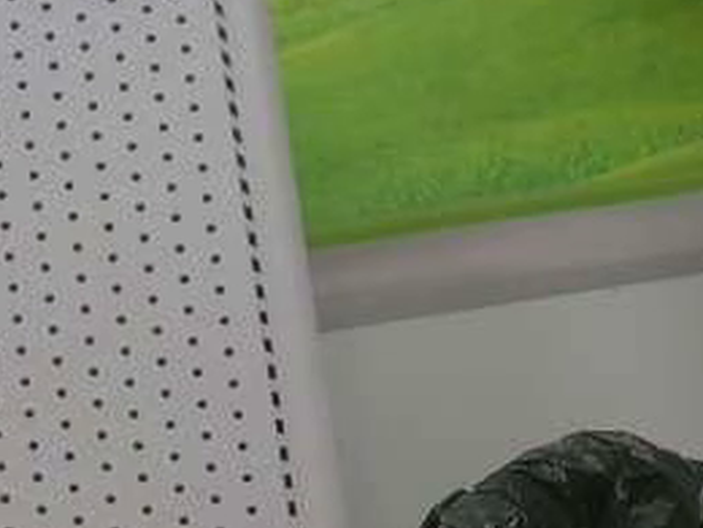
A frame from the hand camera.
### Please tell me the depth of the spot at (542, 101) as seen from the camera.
112.3 centimetres

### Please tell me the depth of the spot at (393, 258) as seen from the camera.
108.2 centimetres

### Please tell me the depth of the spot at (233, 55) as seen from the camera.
57.6 centimetres

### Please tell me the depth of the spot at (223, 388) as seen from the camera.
53.0 centimetres

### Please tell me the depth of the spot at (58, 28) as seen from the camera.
57.2 centimetres

